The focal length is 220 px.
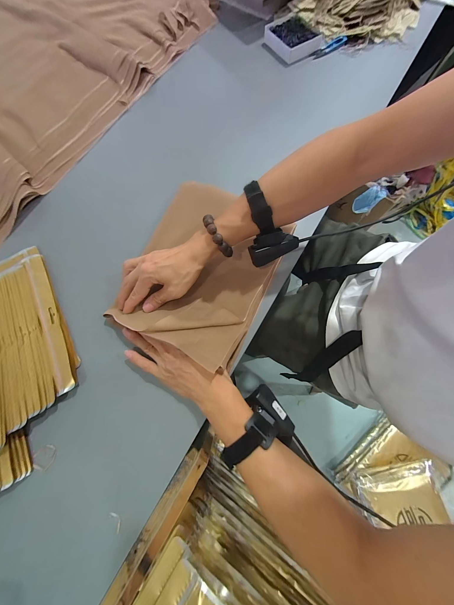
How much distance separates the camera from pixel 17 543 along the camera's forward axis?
29.7 cm

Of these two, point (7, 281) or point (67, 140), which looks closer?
point (7, 281)

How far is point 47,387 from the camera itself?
1.081 ft

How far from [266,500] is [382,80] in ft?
3.026

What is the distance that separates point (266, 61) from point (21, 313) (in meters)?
0.780

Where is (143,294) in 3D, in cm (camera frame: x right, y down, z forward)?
(-12.7, -1.3, 33.8)

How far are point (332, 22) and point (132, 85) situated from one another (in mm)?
533

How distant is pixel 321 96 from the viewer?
581 mm

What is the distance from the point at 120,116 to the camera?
0.487 meters

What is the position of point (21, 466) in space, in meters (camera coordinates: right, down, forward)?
(-0.288, 0.231, 0.314)

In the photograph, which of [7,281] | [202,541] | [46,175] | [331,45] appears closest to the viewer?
[202,541]

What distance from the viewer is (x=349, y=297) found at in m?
0.432

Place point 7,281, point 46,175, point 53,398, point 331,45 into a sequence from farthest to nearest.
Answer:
point 331,45, point 46,175, point 7,281, point 53,398

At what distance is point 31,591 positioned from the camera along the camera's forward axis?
28.5 cm

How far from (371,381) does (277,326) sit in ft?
0.677

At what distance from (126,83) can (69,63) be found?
0.139 m

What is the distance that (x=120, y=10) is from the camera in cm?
54.2

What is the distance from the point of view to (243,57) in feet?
1.812

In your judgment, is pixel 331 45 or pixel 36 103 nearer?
pixel 36 103

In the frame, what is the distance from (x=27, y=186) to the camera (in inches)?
16.37

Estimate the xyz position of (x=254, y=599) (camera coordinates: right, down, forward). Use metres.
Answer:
(0.033, 0.346, 0.263)

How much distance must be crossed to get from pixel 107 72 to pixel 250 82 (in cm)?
34.1

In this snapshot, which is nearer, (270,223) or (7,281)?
(270,223)
